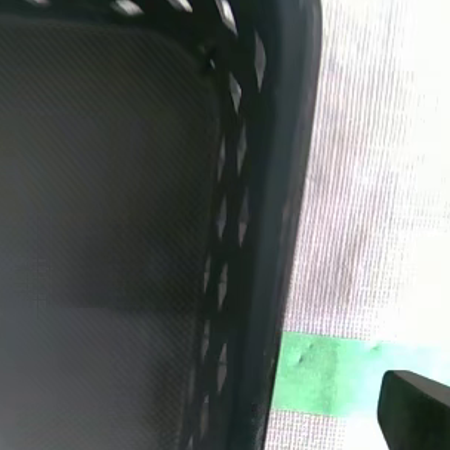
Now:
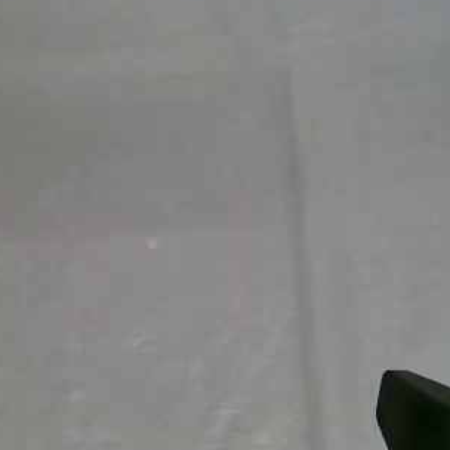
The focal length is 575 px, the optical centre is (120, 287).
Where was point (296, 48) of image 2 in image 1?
out of view
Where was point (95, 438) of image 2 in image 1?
out of view
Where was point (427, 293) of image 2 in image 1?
out of view
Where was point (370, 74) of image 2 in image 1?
out of view
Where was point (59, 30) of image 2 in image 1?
out of view
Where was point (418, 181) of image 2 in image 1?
out of view
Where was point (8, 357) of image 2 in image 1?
out of view
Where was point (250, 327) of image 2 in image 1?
out of view
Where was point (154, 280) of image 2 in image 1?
out of view
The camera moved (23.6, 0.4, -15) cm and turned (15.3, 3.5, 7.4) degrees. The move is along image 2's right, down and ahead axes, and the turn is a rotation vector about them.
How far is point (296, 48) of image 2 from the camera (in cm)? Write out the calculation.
In image 1: out of view, so can't triangulate
Depth by eye ≈ 29.2 cm
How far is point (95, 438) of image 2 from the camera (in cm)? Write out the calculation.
In image 1: out of view, so can't triangulate
Depth by eye ≈ 26.8 cm
